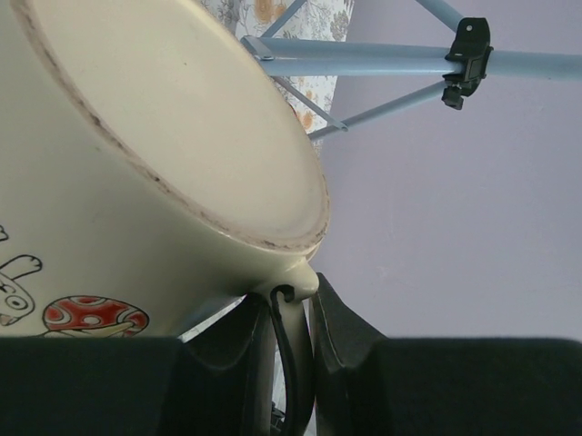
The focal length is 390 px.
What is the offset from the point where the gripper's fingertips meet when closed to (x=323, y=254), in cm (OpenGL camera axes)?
(6.6, -5.7, -66.5)

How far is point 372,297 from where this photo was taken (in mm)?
768

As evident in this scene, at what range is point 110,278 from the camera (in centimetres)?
9.0

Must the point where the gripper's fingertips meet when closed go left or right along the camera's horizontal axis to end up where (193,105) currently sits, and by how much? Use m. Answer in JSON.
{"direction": "left", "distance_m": 0.032}

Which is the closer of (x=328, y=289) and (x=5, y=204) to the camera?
(x=5, y=204)

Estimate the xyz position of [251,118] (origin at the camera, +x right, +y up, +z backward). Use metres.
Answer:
(-0.015, 0.037, -0.146)

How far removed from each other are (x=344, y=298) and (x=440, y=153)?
0.341m

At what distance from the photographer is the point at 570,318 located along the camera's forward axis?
1.965 feet

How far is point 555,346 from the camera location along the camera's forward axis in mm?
33

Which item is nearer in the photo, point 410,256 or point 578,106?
point 578,106

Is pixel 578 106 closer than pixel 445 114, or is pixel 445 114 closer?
pixel 578 106

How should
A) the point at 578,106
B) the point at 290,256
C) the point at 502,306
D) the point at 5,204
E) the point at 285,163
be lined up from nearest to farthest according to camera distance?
the point at 5,204 < the point at 290,256 < the point at 285,163 < the point at 578,106 < the point at 502,306

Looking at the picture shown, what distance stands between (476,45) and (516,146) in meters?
0.370

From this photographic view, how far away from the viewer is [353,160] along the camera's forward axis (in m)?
0.761

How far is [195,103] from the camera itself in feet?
0.417

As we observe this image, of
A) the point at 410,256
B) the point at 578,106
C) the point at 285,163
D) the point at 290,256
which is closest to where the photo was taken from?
the point at 290,256

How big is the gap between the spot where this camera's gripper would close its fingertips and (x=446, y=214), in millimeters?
599

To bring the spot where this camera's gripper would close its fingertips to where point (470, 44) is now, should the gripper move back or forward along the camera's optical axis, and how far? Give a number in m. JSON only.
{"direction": "forward", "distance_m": 0.165}

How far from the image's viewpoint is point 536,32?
0.586 m

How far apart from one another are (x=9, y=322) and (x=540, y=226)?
693 millimetres

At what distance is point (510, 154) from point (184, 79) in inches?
24.86

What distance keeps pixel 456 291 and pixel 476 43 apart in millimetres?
483

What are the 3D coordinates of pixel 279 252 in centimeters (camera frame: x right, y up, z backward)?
(-0.3, -0.9, -10.1)

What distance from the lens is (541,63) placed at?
299 millimetres

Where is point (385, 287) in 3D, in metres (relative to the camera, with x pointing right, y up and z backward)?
(0.183, -0.135, -0.753)

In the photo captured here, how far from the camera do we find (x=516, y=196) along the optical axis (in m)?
0.621

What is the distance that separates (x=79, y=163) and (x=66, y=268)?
27 millimetres
